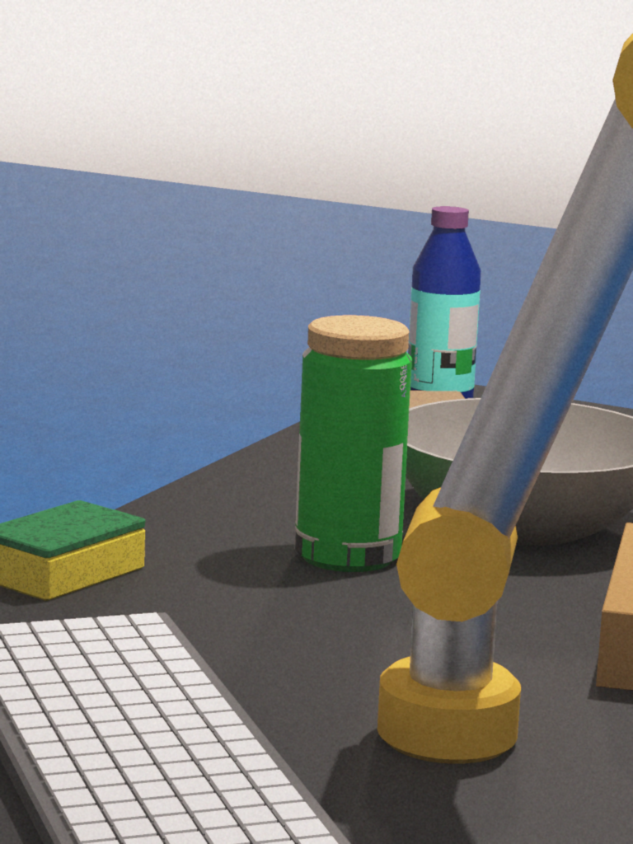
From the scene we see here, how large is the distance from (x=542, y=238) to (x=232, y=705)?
5.181 meters

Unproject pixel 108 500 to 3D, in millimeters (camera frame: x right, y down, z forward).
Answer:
(-340, 129, 3731)

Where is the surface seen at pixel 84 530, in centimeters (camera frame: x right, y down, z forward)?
(-14.2, 6.6, 139.8)

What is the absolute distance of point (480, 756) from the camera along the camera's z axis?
45.54 inches

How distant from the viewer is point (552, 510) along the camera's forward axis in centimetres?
146.5

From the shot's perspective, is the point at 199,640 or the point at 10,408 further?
the point at 10,408

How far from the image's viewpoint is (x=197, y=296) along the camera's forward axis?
5.336m

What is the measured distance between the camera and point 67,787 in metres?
1.070

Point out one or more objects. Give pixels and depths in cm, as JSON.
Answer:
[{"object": "jar", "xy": [353, 443], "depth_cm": 141.8}, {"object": "keyboard", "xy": [140, 741], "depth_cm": 113.4}]

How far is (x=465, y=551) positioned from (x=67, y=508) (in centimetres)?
38.5

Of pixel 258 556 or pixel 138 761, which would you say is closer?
pixel 138 761

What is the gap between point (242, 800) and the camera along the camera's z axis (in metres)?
1.064

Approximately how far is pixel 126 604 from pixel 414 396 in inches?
19.19

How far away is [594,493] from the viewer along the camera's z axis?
146.3 centimetres

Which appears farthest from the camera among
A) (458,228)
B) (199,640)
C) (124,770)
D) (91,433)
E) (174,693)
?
(91,433)

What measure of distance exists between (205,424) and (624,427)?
2658 millimetres

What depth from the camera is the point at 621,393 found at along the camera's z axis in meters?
4.590

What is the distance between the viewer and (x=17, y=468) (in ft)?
12.759
